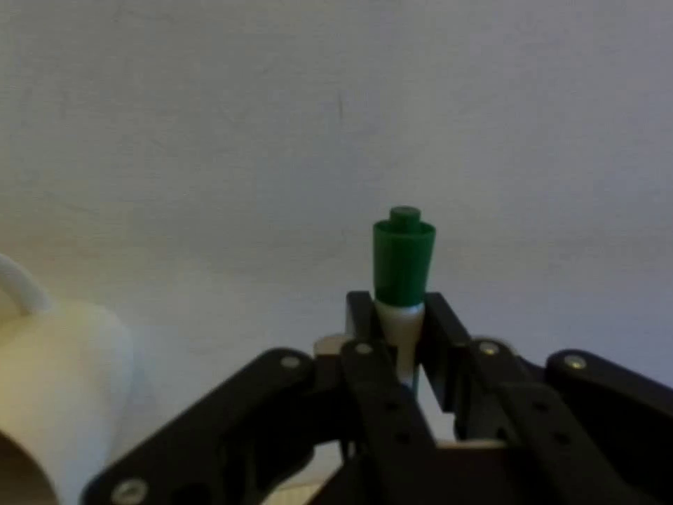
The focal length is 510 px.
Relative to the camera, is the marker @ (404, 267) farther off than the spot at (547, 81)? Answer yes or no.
no
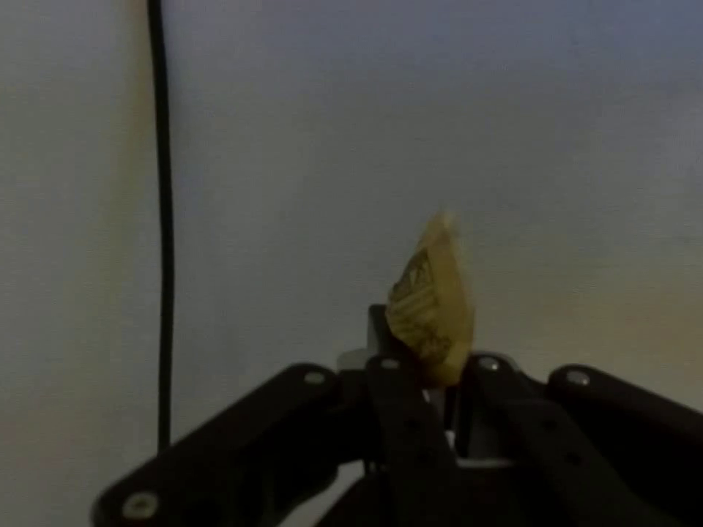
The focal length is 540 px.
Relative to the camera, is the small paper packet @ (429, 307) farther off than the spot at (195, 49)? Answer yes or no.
no
